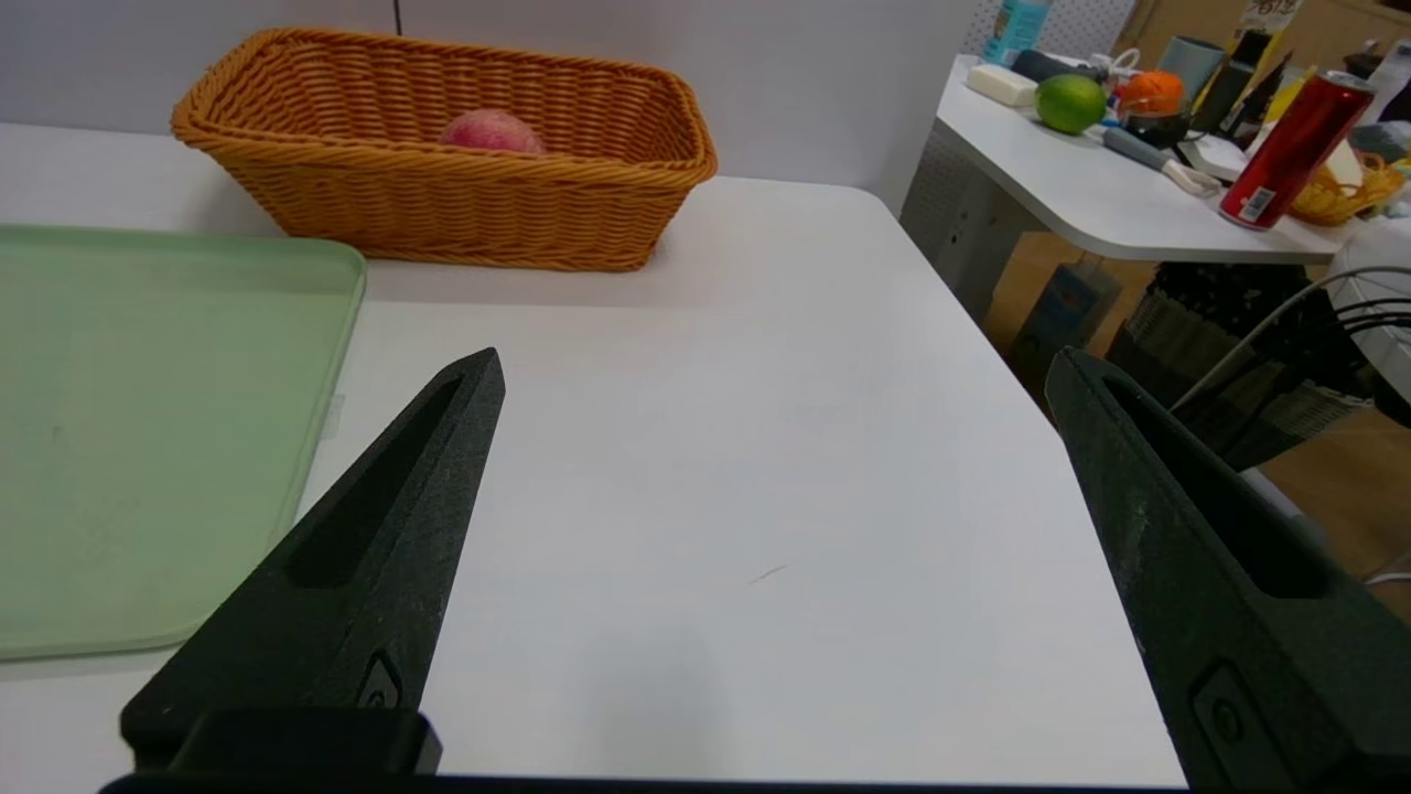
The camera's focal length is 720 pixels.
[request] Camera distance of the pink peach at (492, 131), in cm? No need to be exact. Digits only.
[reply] 43
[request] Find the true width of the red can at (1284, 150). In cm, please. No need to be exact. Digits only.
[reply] 6
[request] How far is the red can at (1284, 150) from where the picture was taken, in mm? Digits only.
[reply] 702
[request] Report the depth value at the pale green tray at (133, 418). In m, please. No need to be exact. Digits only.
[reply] 0.32
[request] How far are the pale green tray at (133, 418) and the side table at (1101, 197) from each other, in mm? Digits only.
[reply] 815
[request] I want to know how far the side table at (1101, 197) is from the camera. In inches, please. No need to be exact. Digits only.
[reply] 29
